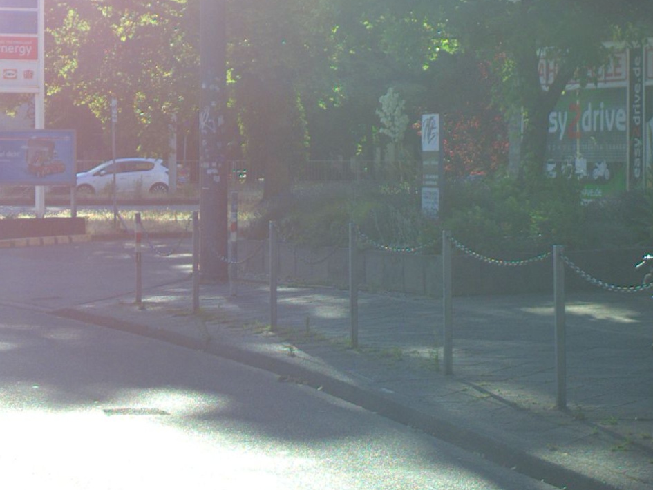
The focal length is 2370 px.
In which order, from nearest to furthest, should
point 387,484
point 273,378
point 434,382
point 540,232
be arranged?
point 387,484 < point 434,382 < point 273,378 < point 540,232

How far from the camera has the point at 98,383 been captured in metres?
16.7

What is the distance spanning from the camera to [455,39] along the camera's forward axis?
28.6 metres

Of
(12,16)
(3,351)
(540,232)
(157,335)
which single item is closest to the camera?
(3,351)

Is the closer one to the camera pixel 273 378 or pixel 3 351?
pixel 273 378

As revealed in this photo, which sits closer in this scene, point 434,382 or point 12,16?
point 434,382

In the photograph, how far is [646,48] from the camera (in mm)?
28710

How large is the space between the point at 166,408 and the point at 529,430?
9.43 feet

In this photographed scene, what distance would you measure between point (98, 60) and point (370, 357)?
33944 millimetres

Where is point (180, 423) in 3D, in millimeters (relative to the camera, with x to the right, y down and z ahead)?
(-884, 1080, 14390)

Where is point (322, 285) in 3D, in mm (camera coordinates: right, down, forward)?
(-45, 448, 26903)

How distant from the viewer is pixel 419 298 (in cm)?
2499

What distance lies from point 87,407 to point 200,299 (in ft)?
34.4

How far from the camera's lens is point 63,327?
22.7 m

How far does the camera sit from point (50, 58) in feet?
151

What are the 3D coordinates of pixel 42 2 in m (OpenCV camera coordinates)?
(-5.54, -4.70, 45.88)

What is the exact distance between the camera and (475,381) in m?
15.9

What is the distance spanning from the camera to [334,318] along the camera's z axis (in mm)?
22083

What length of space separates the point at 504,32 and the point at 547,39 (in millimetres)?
842

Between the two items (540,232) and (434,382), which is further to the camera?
(540,232)

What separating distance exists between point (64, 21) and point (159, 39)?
18.3 feet

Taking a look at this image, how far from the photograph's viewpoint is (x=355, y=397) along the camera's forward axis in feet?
51.7

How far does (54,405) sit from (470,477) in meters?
4.02
